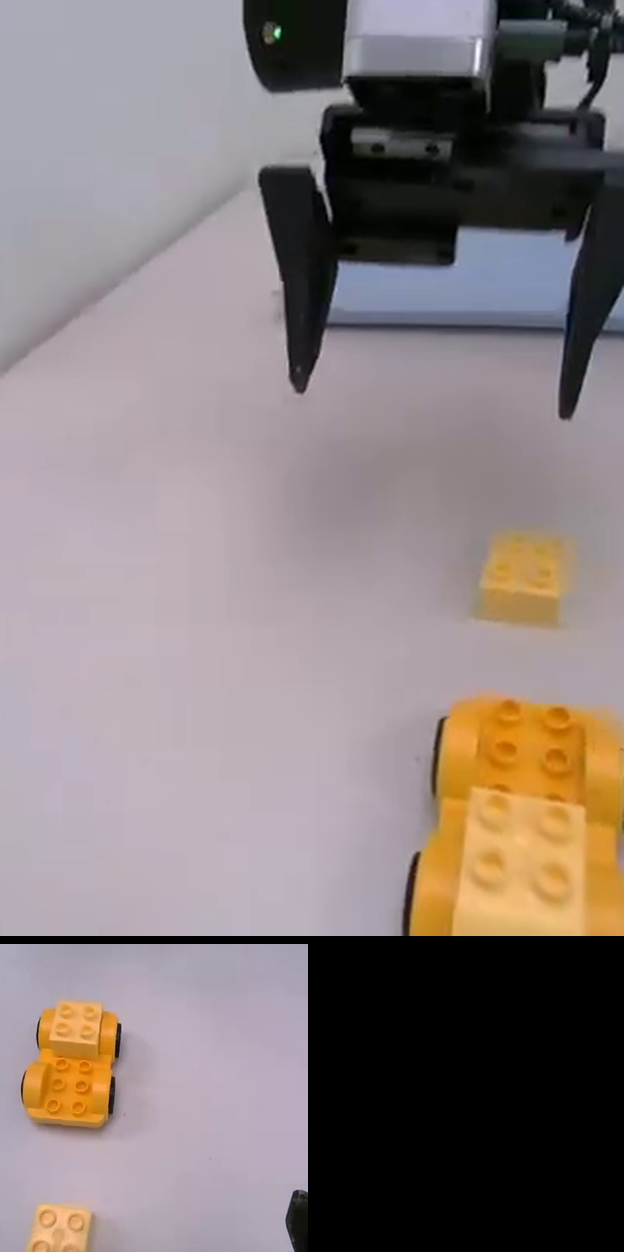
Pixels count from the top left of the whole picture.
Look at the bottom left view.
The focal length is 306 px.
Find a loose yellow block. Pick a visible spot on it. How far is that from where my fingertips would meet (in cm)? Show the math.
Where the fingertips would meet: pixel (140, 1210), depth ≈ 9.5 cm
Loose yellow block: pixel (57, 1245), depth ≈ 16.4 cm
Forward = object depth - fingertip depth = 16.4 - 9.5 = 6.9 cm
Right of the fingertips ≈ -4.4 cm
Down from the fingertips ≈ 4.5 cm
Distance = √(forward² + right² + down²) = √(6.9² + (-4.4)² + 4.5²) = 9.3 cm
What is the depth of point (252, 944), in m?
0.33
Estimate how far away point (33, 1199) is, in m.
0.19
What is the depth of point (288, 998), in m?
0.29
